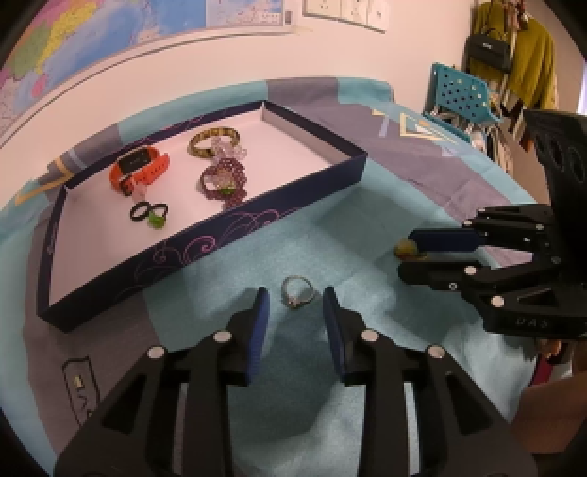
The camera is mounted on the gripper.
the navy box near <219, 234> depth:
14.0 cm
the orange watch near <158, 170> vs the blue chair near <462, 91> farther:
the blue chair
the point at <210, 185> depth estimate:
19.2 cm
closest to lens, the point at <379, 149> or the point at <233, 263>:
the point at <233, 263>
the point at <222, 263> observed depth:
14.4 cm
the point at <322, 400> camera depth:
9.3 cm
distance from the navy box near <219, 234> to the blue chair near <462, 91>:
87.8 cm
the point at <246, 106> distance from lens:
26.6 cm
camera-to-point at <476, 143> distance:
57.3 cm
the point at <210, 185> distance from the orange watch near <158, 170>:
6.7 cm
